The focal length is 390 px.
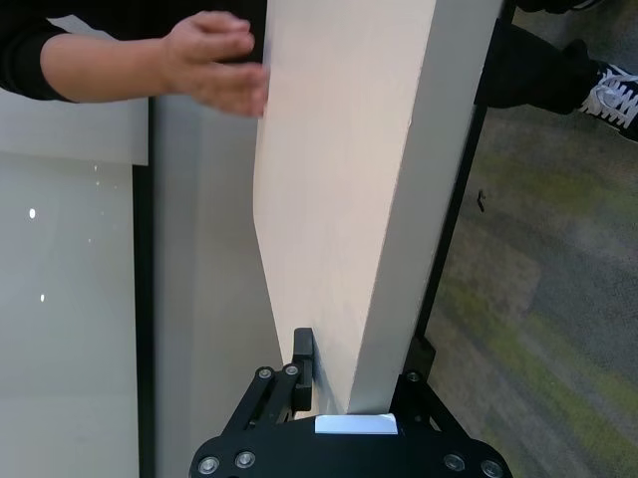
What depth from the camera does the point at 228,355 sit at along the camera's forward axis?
1358 mm

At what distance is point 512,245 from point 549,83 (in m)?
0.419

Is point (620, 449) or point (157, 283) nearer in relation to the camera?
point (620, 449)

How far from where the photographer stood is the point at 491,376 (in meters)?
1.061

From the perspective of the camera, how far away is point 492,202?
41.96 inches

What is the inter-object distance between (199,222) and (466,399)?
3.121ft

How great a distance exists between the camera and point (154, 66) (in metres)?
0.426

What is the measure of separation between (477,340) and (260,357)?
0.729 m

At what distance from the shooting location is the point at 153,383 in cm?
130.1

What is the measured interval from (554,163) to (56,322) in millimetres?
1387

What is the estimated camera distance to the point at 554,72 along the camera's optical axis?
2.324 ft

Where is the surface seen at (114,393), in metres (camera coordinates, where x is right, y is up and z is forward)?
(-0.655, -0.494, 1.270)

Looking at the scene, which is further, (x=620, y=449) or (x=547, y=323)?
(x=547, y=323)

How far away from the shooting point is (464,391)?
1164mm

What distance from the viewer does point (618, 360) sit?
75.6cm

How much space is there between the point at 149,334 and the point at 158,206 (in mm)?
417

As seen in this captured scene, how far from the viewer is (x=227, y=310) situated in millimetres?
1294

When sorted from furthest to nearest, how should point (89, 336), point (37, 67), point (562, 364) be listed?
point (89, 336), point (562, 364), point (37, 67)

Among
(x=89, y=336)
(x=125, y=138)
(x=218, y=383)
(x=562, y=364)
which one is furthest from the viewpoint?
(x=218, y=383)

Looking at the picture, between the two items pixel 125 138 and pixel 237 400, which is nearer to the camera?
pixel 125 138

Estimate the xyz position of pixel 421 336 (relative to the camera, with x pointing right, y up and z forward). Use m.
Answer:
(0.375, -0.326, 1.370)

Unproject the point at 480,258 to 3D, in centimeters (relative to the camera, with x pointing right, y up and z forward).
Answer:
(47.3, -4.3, 110.6)

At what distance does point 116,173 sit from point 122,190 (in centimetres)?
4.8
